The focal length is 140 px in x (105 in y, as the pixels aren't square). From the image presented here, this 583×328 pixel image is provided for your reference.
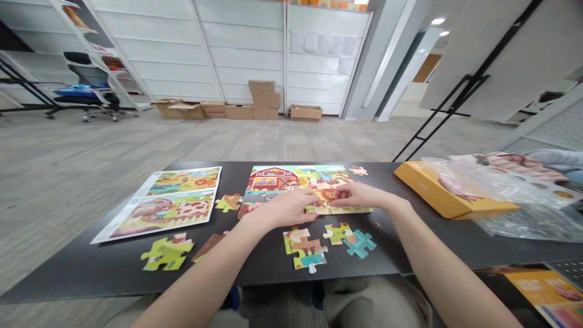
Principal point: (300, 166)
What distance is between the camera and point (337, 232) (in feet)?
0.950

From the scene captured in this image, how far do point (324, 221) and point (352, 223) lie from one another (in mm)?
62

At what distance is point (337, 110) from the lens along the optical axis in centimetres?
280.9

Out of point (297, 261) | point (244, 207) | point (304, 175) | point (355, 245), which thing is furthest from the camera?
point (304, 175)

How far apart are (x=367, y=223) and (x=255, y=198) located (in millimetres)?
276

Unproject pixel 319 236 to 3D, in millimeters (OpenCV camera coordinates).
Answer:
(37, 184, 281)

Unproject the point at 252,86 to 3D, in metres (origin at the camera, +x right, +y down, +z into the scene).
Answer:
(-0.730, -1.602, 2.141)

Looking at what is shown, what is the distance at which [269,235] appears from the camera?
283 millimetres

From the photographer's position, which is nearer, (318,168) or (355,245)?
(355,245)

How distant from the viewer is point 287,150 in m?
1.683

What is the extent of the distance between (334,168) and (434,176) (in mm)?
274

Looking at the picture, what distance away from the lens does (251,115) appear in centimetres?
246.0

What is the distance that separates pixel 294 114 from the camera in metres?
2.578

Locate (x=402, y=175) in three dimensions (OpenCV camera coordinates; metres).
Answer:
(0.331, 0.037, 0.458)

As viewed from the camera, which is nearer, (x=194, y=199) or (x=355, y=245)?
(x=355, y=245)

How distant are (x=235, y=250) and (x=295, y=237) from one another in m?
0.117

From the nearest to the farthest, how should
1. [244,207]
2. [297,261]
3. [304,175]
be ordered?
[297,261]
[244,207]
[304,175]

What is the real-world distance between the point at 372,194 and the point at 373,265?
0.160m

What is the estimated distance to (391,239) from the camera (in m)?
0.286

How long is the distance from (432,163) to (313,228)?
1.405ft

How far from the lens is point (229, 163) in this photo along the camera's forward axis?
4.668 ft

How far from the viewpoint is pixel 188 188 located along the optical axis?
377 mm
